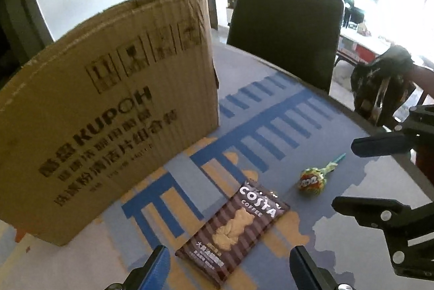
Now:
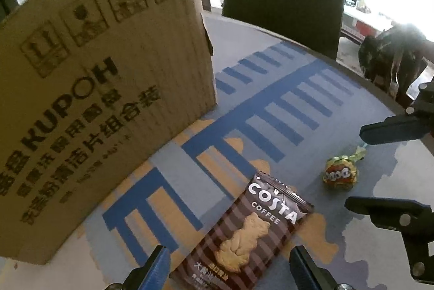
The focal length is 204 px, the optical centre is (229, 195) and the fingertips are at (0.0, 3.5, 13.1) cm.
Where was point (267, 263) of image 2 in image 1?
[252, 245]
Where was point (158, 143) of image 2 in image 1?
[172, 153]
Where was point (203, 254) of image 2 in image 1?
[203, 236]
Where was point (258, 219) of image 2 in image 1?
[246, 212]
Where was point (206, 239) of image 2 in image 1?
[206, 225]
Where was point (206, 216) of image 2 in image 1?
[207, 210]
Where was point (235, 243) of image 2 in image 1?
[227, 229]
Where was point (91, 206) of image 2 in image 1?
[112, 199]
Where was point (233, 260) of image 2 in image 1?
[226, 241]
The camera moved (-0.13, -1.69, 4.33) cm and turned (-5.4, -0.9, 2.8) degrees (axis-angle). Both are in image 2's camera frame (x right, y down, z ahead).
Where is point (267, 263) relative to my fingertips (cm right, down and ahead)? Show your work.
Same point in image 1: (252, 245)
Lens distortion: small
Without the rotation = (252, 245) rotated by (5.4, 0.9, -2.8) degrees = (257, 224)
Shift in y = 224 - 263 = -39 px
Pixels from centre = 224 - 195 = 29 px
Depth = (focal length * move down - pixels from centre * move ahead) / shift = (204 * (-1.69) - 29 * 4.33) / (-39) = (-344.76 - 125.57) / (-39) = -470.33 / (-39) = 12.1 cm
Right of the camera ≈ 2.4 cm
Down from the camera ≈ 4.2 cm
Offset = (right, down, depth) - fingertips = (2.4, 4.2, 12.1) - (0.0, 3.5, 13.1) = (2.4, 0.7, -1.0) cm
Between the fingers? maybe
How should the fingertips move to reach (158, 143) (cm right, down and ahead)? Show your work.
Same point in image 1: (172, 153)
Lens distortion: small
Without the rotation = (172, 153) rotated by (5.4, 0.9, -2.8) degrees = (172, 136)
Shift in x = 172 - 158 = 14 px
Pixels from centre = 172 - 229 = -57 px
Depth = (focal length * move right - pixels from centre * move ahead) / shift = (204 * (-0.13) - (-57) * 4.33) / 14 = (-26.52 - (-246.81)) / 14 = 220.29 / 14 = 15.7 cm
Right of the camera ≈ -5.9 cm
Down from the camera ≈ -4.3 cm
Offset = (right, down, depth) - fingertips = (-5.9, -4.3, 15.7) - (0.0, 3.5, 13.1) = (-5.9, -7.8, 2.6) cm
Between the fingers? no
